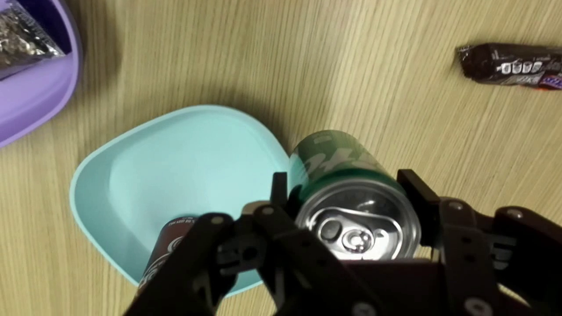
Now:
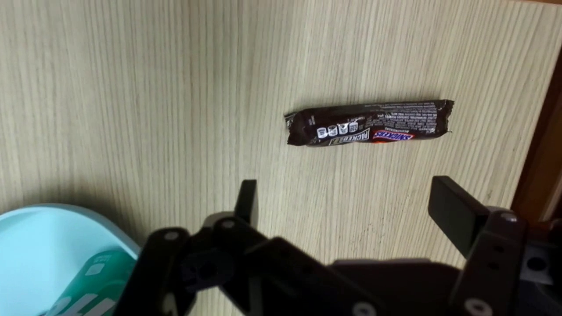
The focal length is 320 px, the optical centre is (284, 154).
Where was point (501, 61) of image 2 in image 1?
out of view
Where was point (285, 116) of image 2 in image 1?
[458, 49]
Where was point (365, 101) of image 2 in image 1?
[538, 43]
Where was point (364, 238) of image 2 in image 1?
[487, 184]
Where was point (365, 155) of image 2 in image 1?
[517, 102]
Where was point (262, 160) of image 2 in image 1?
[419, 93]
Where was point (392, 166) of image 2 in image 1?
[538, 117]
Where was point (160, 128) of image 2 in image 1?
[333, 44]
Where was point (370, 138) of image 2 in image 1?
[538, 83]
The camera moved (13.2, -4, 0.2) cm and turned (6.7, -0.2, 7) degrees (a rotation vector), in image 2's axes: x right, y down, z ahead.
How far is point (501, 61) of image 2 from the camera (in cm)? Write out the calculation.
Match in image 1: out of view, so can't triangulate
Depth ≈ 28.0 cm
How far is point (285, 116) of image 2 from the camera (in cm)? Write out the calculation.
Match in image 1: (458, 49)
Lens distortion: small
Without the rotation = (458, 49) rotated by (-6.7, 0.2, -7) degrees = (442, 69)
Parallax in x = 442 - 285 = 157 px
Pixels from centre = 442 - 284 = 158 px
Depth = (focal length · move right - pixels from centre · move ahead) / parallax = (320 · 13.2 - 158 · 0.2) / 157 = (4224 - 31.6) / 157 = 4192.4 / 157 = 26.7 cm
